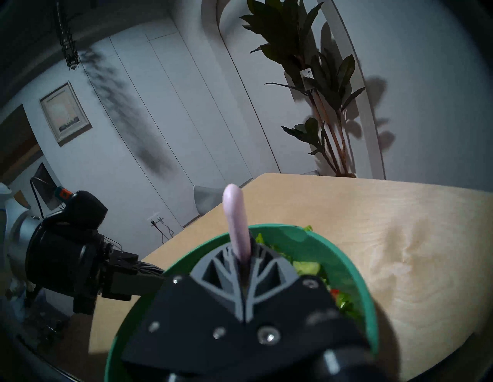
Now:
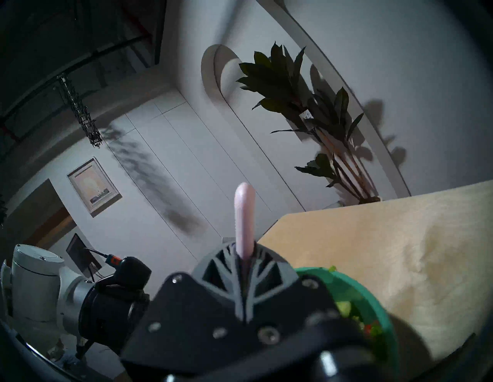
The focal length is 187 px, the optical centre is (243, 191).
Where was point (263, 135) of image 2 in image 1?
[256, 84]
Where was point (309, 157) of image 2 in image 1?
[298, 119]
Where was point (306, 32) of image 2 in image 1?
out of view
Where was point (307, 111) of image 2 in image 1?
[308, 69]
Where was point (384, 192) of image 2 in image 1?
[361, 171]
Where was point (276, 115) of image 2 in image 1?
[275, 65]
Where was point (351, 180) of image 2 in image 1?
[333, 152]
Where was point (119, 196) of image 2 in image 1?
[89, 126]
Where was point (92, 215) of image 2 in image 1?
[60, 144]
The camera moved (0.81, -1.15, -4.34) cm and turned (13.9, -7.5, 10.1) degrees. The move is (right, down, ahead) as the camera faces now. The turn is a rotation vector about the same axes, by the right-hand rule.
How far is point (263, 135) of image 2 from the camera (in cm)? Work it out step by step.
Match in image 1: (256, 84)
Lens distortion: small
With the camera's turn undone = (256, 84) rotated by (-13.9, 7.5, -10.1) degrees = (265, 134)
Parallax in x = 265 − 263 = 2 px, too small to triangulate
Depth by eye ≈ 217.6 cm
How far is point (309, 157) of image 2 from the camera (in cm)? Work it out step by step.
Match in image 1: (298, 119)
Lens distortion: small
With the camera's turn undone = (298, 119) rotated by (-13.9, 7.5, -10.1) degrees = (312, 155)
Parallax in x = 312 − 309 = 3 px, too small to triangulate
Depth by eye ≈ 186.4 cm
